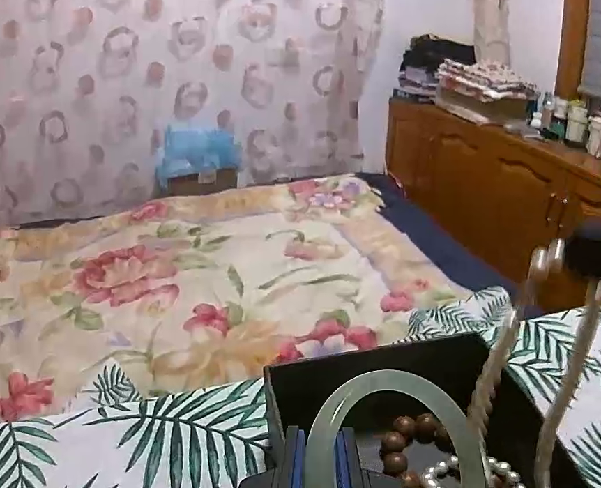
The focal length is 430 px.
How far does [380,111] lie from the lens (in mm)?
2176

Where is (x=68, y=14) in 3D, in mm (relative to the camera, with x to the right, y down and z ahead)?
(-985, -1048, 1472)

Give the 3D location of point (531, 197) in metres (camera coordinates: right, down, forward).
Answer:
(0.810, -0.199, 1.370)

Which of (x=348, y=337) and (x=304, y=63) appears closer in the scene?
(x=348, y=337)

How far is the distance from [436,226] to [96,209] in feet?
4.946

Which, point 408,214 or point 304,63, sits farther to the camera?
point 304,63

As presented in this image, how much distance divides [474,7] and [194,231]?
69.43 inches

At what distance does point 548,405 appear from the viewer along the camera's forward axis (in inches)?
9.83

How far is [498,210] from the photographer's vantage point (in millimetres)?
1545

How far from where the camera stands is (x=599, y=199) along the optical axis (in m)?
1.098

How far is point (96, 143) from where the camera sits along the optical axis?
1.760m

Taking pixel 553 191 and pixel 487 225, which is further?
pixel 487 225

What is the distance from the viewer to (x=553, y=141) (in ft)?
4.754

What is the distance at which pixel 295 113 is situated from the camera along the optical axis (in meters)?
2.011

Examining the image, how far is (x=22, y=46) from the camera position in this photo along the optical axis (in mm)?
1441

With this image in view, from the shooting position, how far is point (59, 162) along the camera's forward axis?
5.634 ft

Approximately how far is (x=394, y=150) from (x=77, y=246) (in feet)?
5.407

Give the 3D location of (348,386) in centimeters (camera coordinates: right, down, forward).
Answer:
(1.5, 4.6, 13.3)

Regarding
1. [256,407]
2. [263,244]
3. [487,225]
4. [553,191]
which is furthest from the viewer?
[487,225]

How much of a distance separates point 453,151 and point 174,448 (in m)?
1.786

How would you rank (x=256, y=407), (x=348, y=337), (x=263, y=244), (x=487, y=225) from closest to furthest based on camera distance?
1. (x=256, y=407)
2. (x=348, y=337)
3. (x=263, y=244)
4. (x=487, y=225)

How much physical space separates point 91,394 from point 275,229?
71.0cm

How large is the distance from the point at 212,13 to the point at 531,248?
1640 millimetres
